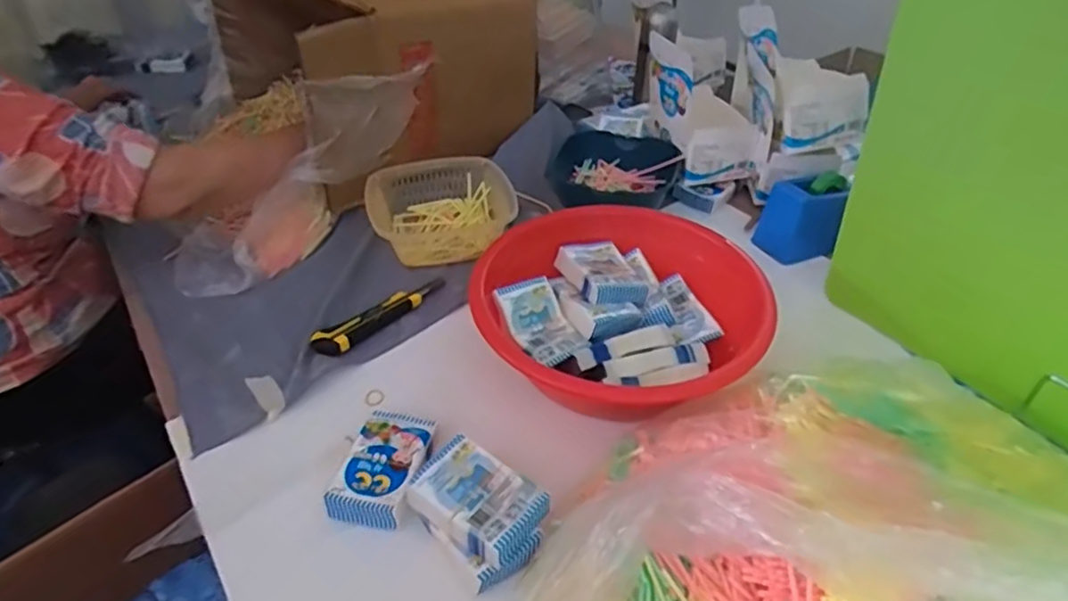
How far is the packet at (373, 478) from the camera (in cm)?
58.3
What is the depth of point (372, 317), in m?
0.744
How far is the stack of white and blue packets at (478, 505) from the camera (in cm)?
53.1
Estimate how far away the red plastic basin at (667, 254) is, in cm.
69.5
